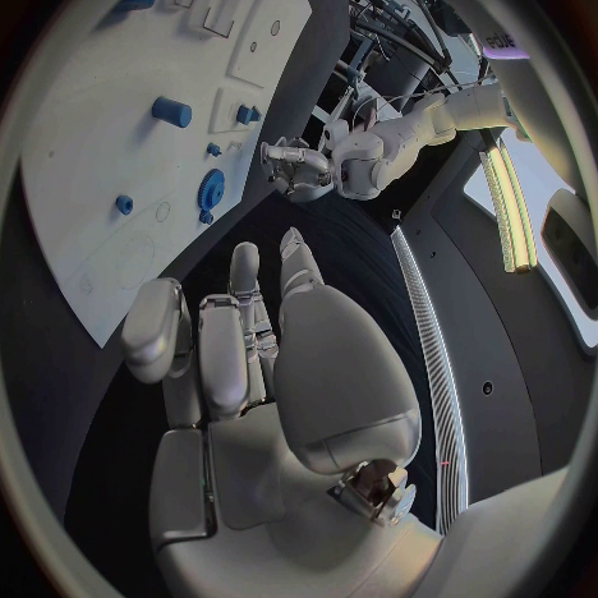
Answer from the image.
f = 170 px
### From the camera, how far is pixel 373,299? No need to be exact.
Estimated at 1.4 m.

### What distance is pixel 410,308 from the camera at? No need to be exact.
The camera is 1.9 m from pixel 410,308.

### Roughly how much farther back than pixel 164,160 is pixel 183,220? No need to be exact.
Pixel 183,220 sits 0.1 m further back.

### So how much further back is pixel 417,224 than pixel 345,224, then? No need to be exact.
That's about 0.5 m.

### Report the depth value at pixel 234,175. No need to be exact.
Pixel 234,175 sits about 0.3 m away.

### Estimate, in the real 3D scene, the distance from pixel 373,299 to pixel 410,308. No need to be exact.
Approximately 0.9 m.

